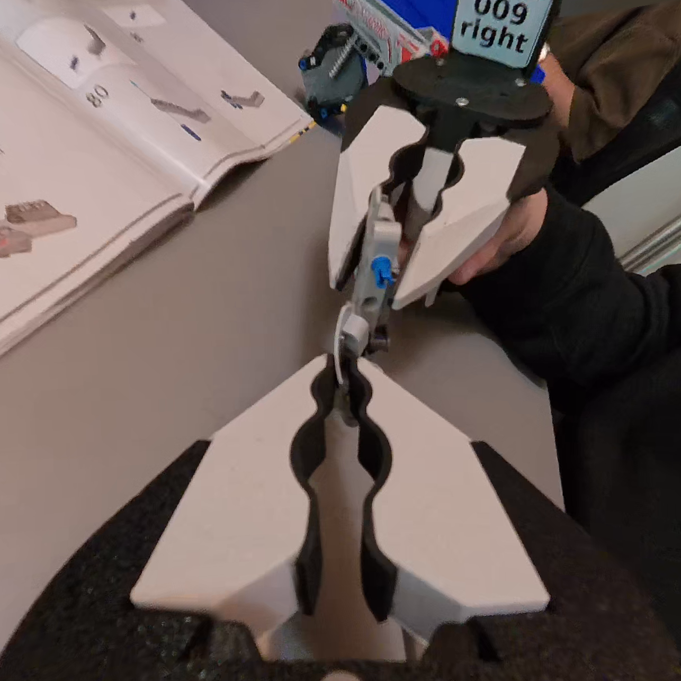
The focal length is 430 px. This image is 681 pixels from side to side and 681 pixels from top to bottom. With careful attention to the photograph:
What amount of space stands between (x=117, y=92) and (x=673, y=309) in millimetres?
399

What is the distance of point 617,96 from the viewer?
98.1 centimetres

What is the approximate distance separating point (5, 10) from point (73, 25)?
0.028 m

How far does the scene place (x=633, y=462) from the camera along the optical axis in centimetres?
27.4

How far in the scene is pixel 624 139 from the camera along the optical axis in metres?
1.166

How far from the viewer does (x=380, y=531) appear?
0.070 metres

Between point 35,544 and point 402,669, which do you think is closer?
point 402,669

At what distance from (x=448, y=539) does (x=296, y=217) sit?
0.243m

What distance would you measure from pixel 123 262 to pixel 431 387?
6.92 inches

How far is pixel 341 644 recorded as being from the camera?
0.139 metres

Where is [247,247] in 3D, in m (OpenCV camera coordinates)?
(-0.050, -0.046, 0.240)

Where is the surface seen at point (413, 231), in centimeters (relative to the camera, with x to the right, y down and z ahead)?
(3.9, -5.4, 23.8)

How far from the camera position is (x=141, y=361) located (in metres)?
0.165

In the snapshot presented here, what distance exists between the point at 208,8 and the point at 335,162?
6.20 inches

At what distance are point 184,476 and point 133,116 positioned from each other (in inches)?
8.10

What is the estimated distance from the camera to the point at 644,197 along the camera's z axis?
345.6cm

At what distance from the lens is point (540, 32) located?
217mm

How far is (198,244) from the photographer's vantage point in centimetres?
22.0

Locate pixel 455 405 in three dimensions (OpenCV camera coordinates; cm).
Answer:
(7.2, 4.4, 26.5)
